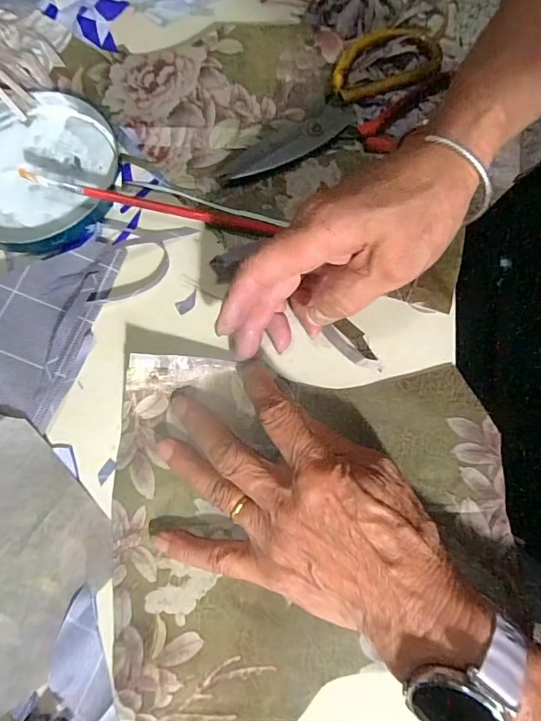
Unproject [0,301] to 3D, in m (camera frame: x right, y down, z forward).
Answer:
(-0.181, -0.040, 0.285)

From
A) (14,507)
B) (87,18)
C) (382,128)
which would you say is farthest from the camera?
(87,18)

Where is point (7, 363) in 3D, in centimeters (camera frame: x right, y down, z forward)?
(-17.0, 0.2, 27.5)

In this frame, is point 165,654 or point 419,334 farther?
point 419,334

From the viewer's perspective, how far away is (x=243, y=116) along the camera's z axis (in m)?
0.335

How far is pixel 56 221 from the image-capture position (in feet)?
1.034

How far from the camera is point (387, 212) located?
0.212 metres

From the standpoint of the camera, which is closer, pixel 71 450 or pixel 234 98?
pixel 71 450

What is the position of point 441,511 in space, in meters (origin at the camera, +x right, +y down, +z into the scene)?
(0.102, 0.090, 0.264)

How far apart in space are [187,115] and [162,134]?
25mm

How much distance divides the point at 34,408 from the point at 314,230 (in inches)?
8.08

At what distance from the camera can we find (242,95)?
0.338 meters

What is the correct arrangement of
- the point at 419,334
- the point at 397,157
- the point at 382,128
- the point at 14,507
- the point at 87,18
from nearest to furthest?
1. the point at 397,157
2. the point at 14,507
3. the point at 419,334
4. the point at 382,128
5. the point at 87,18

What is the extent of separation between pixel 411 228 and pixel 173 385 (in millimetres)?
166

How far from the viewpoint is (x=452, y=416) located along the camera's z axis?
279 millimetres

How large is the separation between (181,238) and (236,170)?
0.065m

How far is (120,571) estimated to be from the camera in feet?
0.823

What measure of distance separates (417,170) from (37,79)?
307 millimetres

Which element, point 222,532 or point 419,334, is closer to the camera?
point 222,532

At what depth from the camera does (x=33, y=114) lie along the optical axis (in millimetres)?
340

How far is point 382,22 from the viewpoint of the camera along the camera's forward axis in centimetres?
35.6

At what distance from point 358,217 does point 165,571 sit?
223 mm

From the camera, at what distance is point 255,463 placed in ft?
0.793
